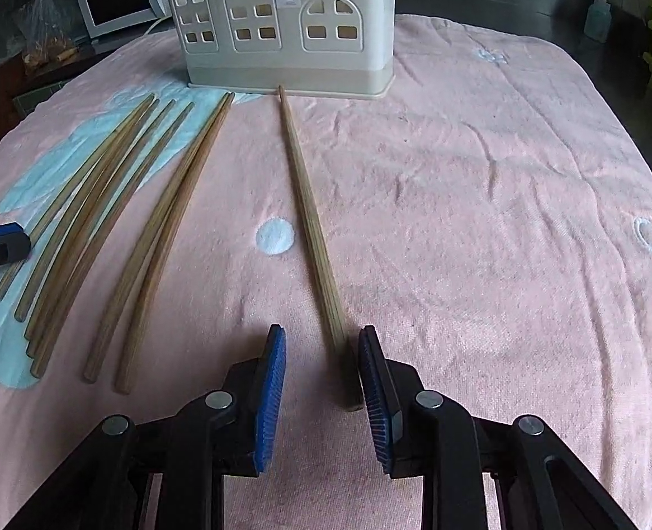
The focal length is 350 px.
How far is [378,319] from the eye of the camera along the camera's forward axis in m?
0.132

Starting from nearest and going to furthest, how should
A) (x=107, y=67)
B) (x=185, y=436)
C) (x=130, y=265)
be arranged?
(x=185, y=436) → (x=130, y=265) → (x=107, y=67)

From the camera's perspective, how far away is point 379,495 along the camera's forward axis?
9.4cm

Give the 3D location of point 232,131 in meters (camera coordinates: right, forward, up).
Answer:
(-0.065, 0.222, 0.093)

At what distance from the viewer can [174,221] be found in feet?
0.551

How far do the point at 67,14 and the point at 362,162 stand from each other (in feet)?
4.348

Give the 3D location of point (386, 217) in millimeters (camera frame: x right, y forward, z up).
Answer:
(29, 163, 23)

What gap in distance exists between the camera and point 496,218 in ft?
0.520

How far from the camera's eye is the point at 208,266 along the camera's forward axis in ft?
0.504

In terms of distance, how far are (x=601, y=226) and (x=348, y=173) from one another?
153mm

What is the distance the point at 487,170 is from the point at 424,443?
162 mm

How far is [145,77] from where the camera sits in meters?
0.329

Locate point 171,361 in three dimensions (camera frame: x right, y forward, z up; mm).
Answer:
(-63, 127, -40)

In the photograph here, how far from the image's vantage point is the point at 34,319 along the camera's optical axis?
13.7 cm

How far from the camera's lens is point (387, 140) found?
0.656 ft

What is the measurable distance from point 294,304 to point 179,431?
7.9cm

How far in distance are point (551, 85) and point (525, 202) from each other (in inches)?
8.35

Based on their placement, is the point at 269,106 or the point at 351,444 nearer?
the point at 351,444

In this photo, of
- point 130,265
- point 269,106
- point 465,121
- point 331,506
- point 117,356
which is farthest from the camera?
point 269,106

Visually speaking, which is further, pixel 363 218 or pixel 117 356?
pixel 363 218

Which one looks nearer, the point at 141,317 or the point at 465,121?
the point at 141,317

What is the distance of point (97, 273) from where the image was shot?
157 mm
